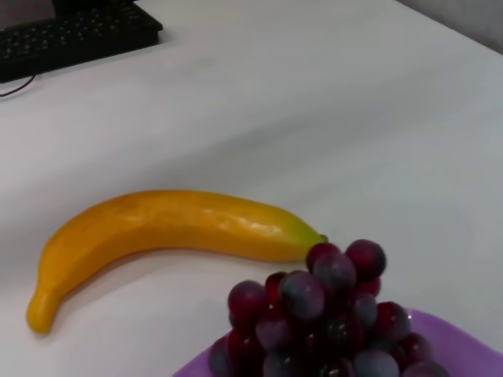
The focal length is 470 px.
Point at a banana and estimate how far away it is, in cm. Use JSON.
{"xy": [169, 228], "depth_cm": 31.3}
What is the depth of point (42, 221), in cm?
35.3
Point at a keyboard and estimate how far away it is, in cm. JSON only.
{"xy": [75, 35], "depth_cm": 52.3}
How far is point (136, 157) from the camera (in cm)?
40.4
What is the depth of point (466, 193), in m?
0.374
